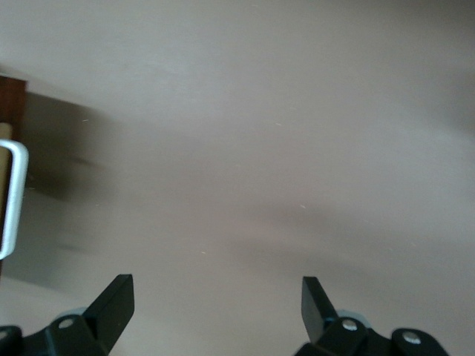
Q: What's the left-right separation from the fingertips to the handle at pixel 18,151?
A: 27.0 cm to the left.
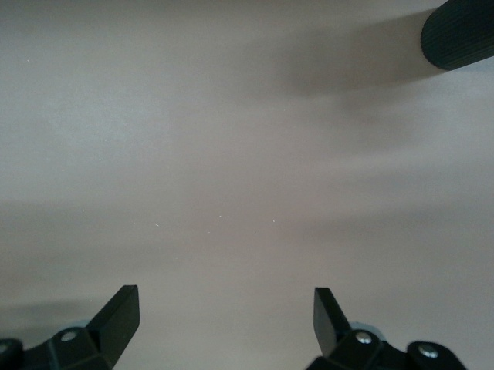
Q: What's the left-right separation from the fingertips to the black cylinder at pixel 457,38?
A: 27.7 cm to the right.
